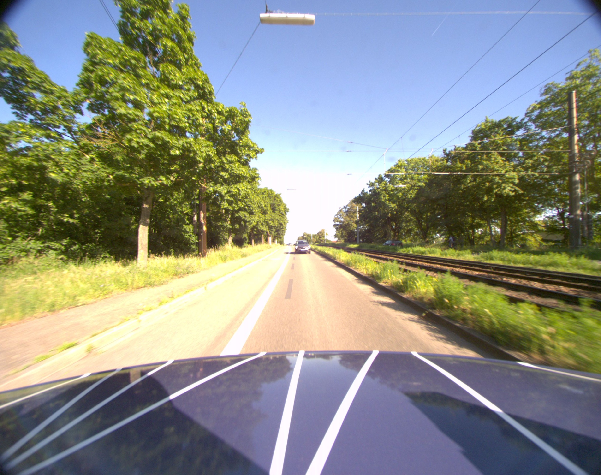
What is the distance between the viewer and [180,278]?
29.8ft

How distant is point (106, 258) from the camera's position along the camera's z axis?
11787 millimetres

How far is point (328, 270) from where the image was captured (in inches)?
455

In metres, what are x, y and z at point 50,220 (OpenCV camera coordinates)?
(-12.50, -0.86, 11.09)

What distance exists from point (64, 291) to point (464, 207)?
1040 inches

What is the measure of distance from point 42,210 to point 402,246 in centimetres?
2622

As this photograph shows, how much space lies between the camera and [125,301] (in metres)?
5.98

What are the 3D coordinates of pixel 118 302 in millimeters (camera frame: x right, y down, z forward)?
(-4901, 1743, 5909)

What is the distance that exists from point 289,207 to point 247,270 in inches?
1260

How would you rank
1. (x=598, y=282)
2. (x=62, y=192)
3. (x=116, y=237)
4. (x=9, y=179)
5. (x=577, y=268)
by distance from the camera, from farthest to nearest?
(x=116, y=237)
(x=62, y=192)
(x=9, y=179)
(x=577, y=268)
(x=598, y=282)

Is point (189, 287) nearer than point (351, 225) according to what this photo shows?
Yes

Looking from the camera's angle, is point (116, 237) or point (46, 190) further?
point (116, 237)

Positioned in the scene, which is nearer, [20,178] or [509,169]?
[20,178]

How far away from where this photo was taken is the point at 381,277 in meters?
7.06

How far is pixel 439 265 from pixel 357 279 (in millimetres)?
6321

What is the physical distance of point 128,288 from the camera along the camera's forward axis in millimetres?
6789

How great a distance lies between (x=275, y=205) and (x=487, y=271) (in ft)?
136

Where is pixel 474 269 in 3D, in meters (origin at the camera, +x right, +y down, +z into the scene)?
(8.71, 1.58, 10.81)

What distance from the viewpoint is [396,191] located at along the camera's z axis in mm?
38260

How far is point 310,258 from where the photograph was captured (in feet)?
59.7

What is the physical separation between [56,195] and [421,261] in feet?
64.4

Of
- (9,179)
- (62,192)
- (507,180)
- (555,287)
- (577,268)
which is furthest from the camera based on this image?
(507,180)

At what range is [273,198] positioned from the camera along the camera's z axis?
43239 millimetres
